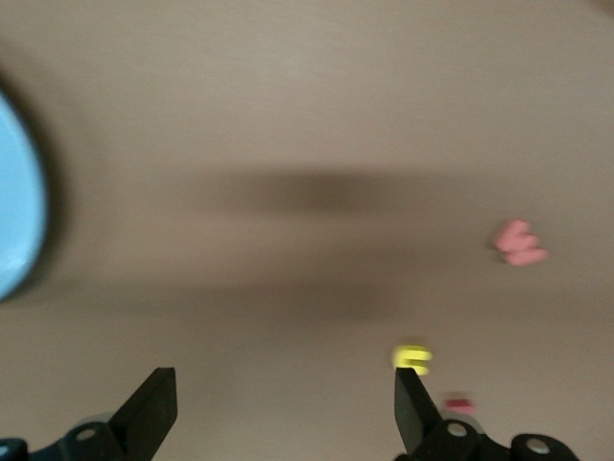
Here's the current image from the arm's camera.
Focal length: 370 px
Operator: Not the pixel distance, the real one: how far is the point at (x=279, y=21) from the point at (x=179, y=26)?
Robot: approximately 6.2 centimetres
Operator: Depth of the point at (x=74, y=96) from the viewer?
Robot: approximately 23.8 centimetres
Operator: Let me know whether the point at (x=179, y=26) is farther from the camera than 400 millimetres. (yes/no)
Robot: no
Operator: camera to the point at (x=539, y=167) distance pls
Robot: approximately 26.1 centimetres
